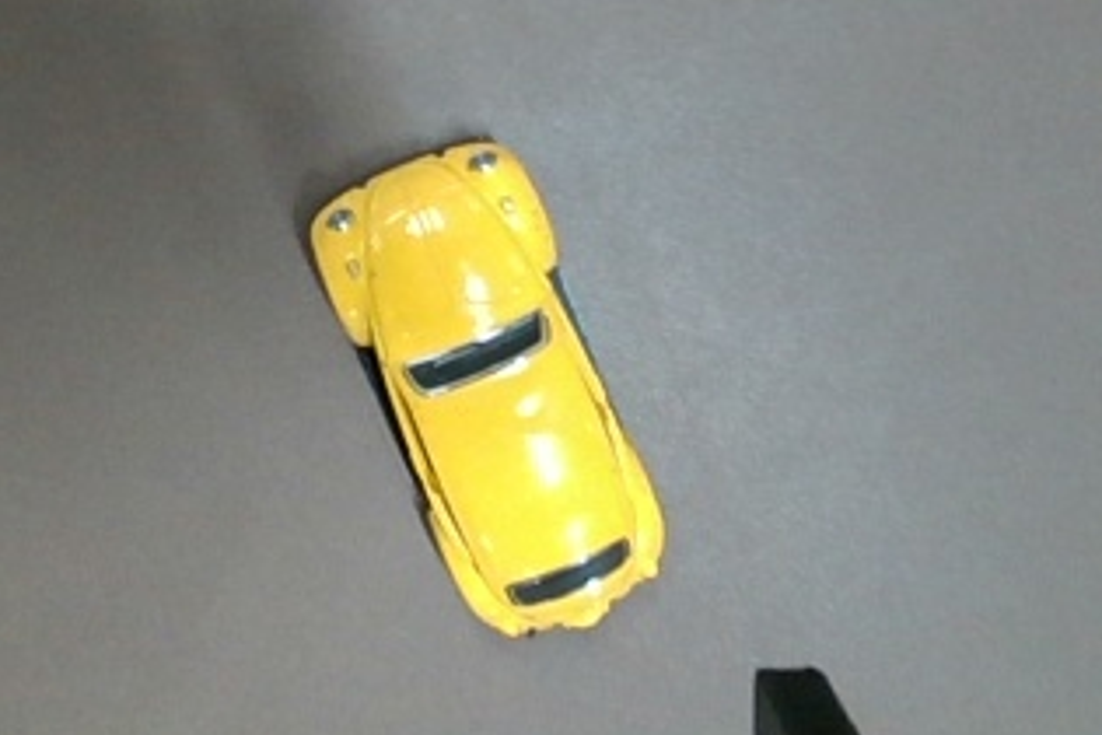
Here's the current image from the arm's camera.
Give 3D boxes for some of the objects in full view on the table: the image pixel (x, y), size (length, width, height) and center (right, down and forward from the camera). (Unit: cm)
- yellow toy car: [540, 509]; [9.9, 4.5, 3.6]; [-1.2, 0.5, 28.2] cm

